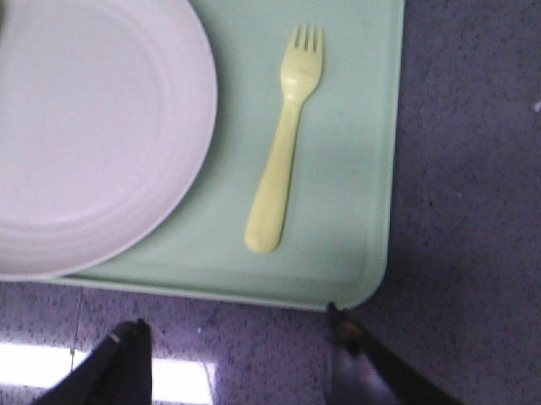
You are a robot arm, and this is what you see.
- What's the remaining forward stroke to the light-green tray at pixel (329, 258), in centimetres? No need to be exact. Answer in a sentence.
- Counting only the direction the gripper points, the light-green tray at pixel (329, 258) is ahead of the jaw tips by 18 cm.
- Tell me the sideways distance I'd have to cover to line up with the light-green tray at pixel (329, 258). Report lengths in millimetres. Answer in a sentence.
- The lateral shift required before the jaws line up with the light-green tray at pixel (329, 258) is 61 mm to the right.
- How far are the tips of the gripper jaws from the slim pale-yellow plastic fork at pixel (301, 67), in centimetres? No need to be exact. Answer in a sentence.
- The slim pale-yellow plastic fork at pixel (301, 67) is located 24 cm from the end effector's fingertips.
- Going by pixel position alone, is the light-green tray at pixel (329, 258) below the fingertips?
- No.
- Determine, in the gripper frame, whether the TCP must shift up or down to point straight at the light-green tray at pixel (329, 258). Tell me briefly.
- Move down.
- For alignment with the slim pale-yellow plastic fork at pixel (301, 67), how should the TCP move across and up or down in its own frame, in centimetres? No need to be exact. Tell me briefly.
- Go 4 cm to the right and 6 cm up.
